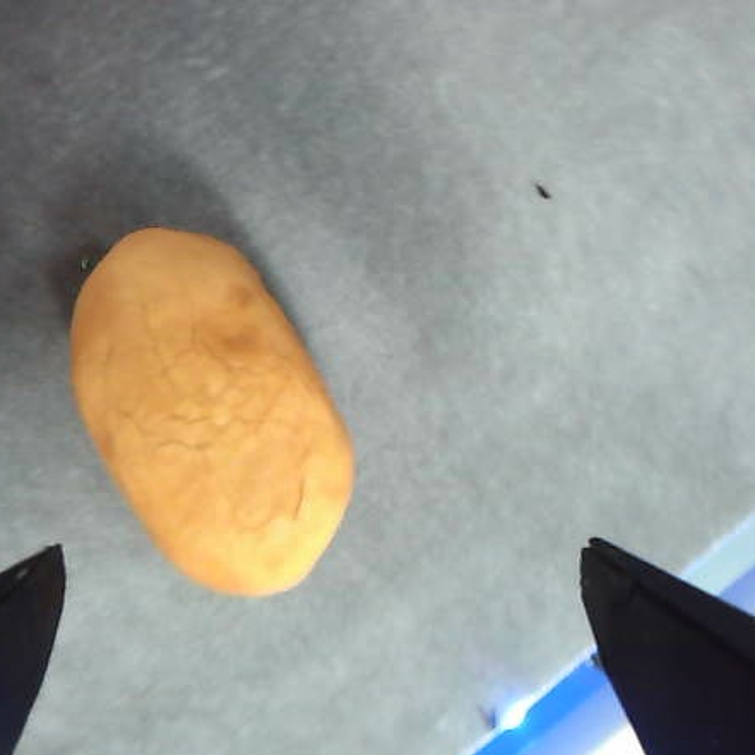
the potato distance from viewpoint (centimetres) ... 17
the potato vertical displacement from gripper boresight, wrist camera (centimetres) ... 1 up
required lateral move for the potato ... left
